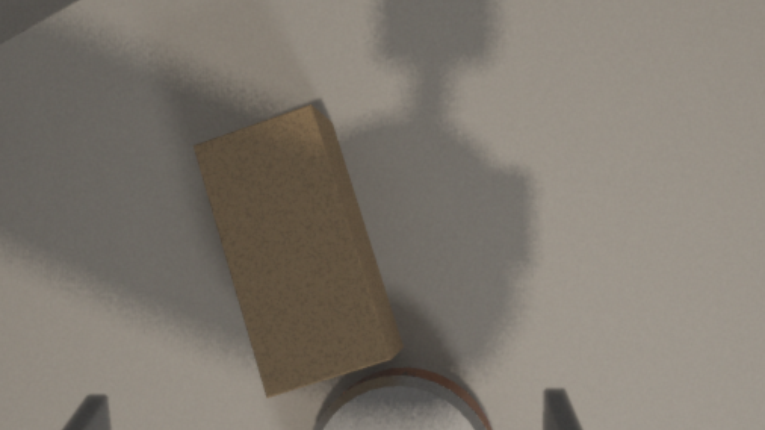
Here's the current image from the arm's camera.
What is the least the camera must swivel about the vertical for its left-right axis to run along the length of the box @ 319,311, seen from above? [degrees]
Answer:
72°
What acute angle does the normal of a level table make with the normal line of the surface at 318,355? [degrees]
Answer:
0°
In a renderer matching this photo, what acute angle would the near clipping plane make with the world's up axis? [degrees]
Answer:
82°
